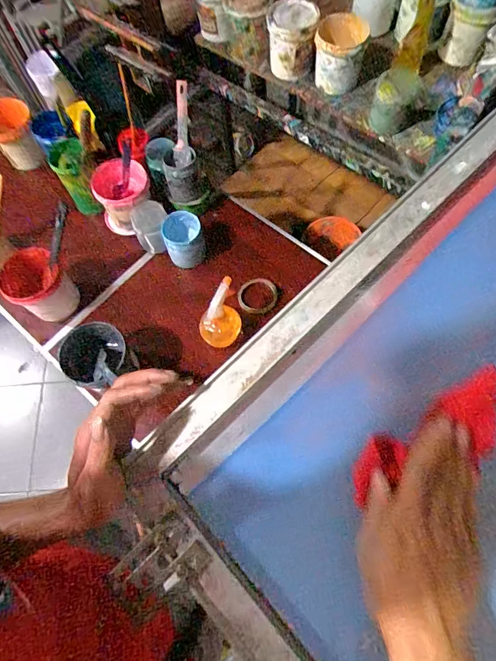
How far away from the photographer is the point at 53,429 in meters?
1.625

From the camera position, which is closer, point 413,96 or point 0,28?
point 413,96

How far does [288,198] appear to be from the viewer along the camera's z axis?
1.820 meters

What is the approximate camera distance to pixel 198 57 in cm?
110.3

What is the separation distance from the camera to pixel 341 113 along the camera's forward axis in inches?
39.66

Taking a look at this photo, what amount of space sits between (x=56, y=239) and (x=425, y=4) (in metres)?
1.048

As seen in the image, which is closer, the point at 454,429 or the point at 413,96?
the point at 454,429

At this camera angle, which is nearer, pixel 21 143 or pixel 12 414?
pixel 21 143

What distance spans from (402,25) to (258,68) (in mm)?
386

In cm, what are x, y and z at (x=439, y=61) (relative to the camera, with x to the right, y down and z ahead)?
(50.1, -70.5, 100.6)

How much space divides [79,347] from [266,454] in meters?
0.552

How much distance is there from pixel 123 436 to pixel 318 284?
0.783 feet

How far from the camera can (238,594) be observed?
319 millimetres

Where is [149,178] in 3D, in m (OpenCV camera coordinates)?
(-0.235, -0.363, 0.917)

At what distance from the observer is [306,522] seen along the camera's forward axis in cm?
35.4

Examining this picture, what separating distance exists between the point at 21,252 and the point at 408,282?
0.836 meters

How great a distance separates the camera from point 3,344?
5.166ft

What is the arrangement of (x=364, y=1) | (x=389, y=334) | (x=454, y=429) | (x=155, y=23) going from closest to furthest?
1. (x=454, y=429)
2. (x=389, y=334)
3. (x=364, y=1)
4. (x=155, y=23)

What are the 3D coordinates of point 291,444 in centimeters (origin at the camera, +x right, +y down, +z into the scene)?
(4.3, 11.3, 37.9)

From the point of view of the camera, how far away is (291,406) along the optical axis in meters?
0.389

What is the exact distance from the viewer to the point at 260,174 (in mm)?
1758

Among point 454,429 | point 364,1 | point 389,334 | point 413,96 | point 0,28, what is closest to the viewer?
point 454,429

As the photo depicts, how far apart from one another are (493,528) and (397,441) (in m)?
0.121
